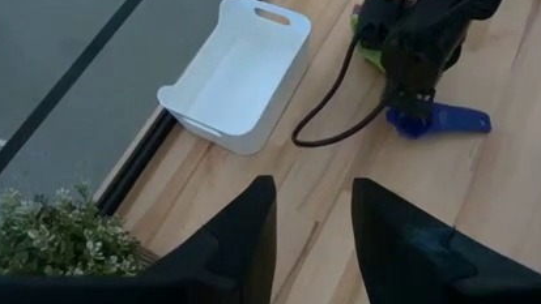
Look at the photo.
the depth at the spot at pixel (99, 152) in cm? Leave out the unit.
161.8
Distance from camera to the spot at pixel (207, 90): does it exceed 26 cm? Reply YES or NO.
YES
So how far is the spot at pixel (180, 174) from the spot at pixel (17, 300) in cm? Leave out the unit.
54.9
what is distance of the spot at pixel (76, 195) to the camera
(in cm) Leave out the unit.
155.8
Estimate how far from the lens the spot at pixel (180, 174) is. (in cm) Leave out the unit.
57.5
